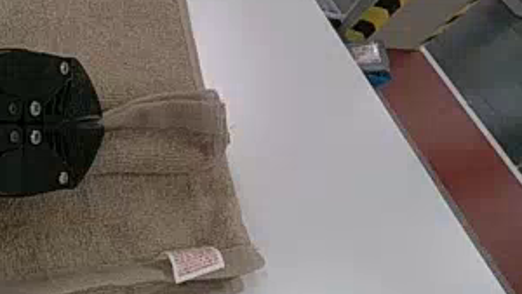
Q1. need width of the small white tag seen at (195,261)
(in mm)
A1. 15 millimetres.

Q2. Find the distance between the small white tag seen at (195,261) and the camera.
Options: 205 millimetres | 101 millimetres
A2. 205 millimetres

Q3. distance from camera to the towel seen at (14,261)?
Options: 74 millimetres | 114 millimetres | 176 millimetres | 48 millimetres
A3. 176 millimetres

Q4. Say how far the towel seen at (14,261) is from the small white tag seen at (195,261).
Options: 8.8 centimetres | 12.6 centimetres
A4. 8.8 centimetres

